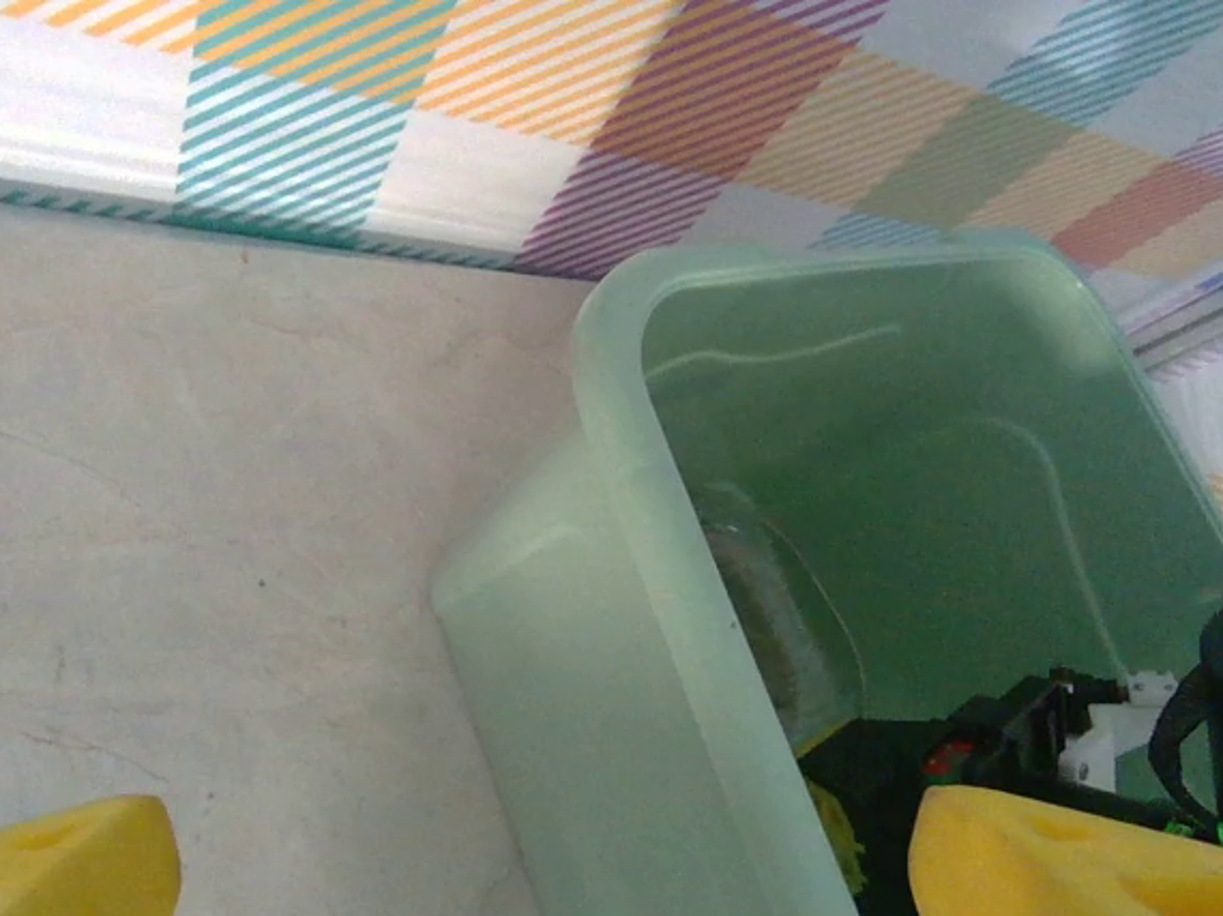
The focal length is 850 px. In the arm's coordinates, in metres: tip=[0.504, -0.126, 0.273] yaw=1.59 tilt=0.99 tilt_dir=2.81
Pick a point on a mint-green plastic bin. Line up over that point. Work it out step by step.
Mint-green plastic bin: pixel (936, 412)
Going straight down, the gripper lands at: (214, 893)
Offset right in the image ≈ 0.257 m
Offset up in the image ≈ 0.191 m
Image right, in the arm's axes = (cos(yaw), sin(yaw)) = (cos(1.59), sin(1.59)) = (-0.019, 1.000)
Image up, in the arm's axes = (-sin(yaw), cos(yaw)) = (-1.000, -0.019)
Move = offset right × image right + offset up × image up = 0.257 × (-0.019, 1.000) + 0.191 × (-1.000, -0.019) = (-0.196, 0.253) m
Target = tip + move = (0.504, -0.126) + (-0.196, 0.253) = (0.308, 0.127) m
Length of the move = √((-0.196)² + 0.253²) = 0.320 m
Lined up to begin with (within 0.02 m)? 0.320 ≥ 0.02, so no
